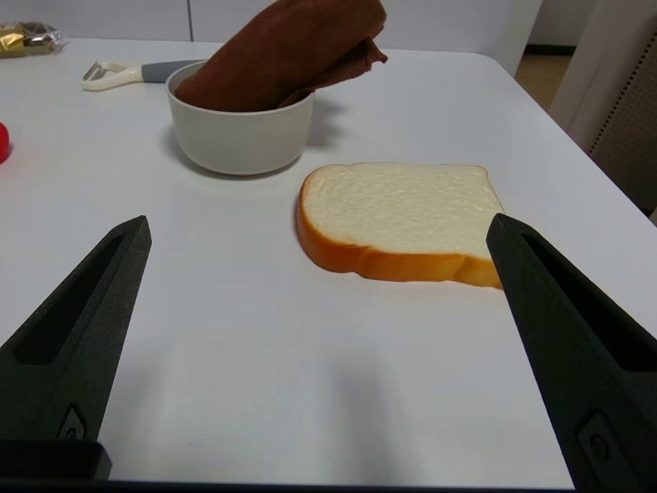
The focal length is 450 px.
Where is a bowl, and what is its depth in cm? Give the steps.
Pixel: (240, 140)
Edges: (169, 103), (305, 145)
Span in pixels = √((305 - 169)² + (145 - 103)²) = 142 px
True span ≈ 10.6 cm
Depth = focal length × true span / span in pixels = 450 × 10.6 / 142 = 33.6 cm
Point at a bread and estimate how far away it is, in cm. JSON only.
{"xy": [396, 220], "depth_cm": 27.4}
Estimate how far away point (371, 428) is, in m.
0.197
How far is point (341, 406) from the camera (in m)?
0.205
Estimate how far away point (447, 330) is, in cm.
24.0
